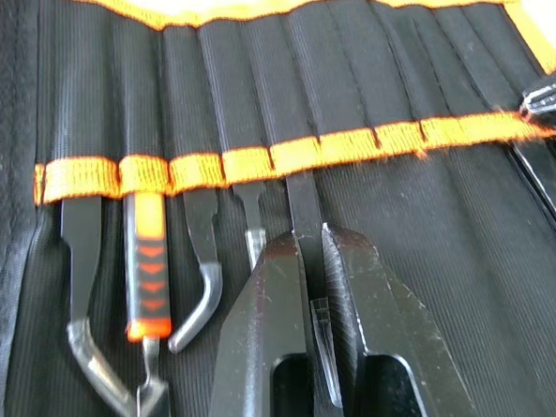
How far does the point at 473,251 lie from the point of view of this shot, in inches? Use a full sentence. The point at 473,251 sits 4.2 in from the camera.
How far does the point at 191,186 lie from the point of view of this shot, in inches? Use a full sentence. The point at 191,186 sits 4.0 in from the camera.
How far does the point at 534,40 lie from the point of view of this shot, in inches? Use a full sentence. The point at 534,40 sits 5.8 in from the camera.
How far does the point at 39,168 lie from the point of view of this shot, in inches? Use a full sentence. The point at 39,168 sits 3.8 in from the camera.
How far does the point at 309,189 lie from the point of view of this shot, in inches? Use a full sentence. The point at 309,189 sits 4.1 in from the camera.
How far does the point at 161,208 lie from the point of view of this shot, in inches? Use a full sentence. The point at 161,208 sits 4.0 in from the camera.
